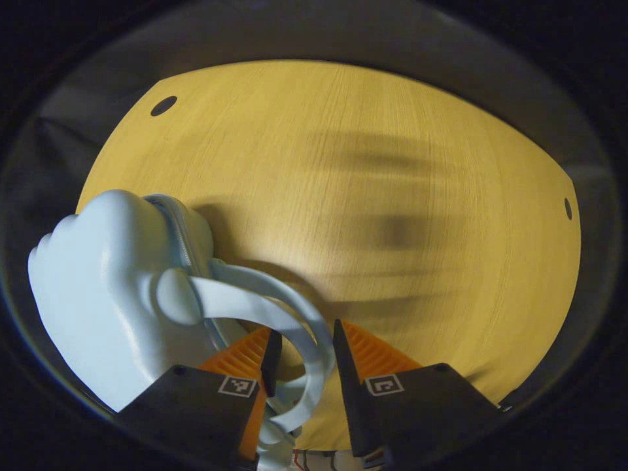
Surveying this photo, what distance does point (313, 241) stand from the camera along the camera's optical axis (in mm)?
178

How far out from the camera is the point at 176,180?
0.192m

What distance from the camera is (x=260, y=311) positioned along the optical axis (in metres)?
0.102

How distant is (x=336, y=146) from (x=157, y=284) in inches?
7.63

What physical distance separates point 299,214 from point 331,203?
0.097 feet

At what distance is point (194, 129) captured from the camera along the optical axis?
0.203 meters

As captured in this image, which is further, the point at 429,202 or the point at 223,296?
the point at 429,202

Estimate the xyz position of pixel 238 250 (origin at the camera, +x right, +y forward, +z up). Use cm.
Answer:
(-6.8, 17.9, -1.6)

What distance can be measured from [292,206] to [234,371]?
5.91 inches

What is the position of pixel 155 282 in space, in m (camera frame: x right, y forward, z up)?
(-0.078, 0.079, -0.026)

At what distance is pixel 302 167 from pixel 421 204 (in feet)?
0.391

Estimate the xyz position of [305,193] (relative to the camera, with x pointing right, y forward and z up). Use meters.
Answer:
(-0.007, 0.183, 0.043)

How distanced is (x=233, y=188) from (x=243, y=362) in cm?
16.9

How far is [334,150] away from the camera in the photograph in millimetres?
188

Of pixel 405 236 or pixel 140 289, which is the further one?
pixel 405 236

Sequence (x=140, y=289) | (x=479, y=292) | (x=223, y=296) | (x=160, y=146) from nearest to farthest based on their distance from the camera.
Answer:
(x=140, y=289), (x=223, y=296), (x=479, y=292), (x=160, y=146)

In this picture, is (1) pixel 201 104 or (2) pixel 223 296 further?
(1) pixel 201 104

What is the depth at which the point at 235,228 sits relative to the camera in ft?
0.597

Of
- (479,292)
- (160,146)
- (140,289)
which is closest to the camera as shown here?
(140,289)

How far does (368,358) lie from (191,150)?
27.3cm

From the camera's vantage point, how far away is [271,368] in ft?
0.260

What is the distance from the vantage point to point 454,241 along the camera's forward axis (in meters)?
0.171

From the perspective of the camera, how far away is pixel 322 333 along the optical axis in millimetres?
129
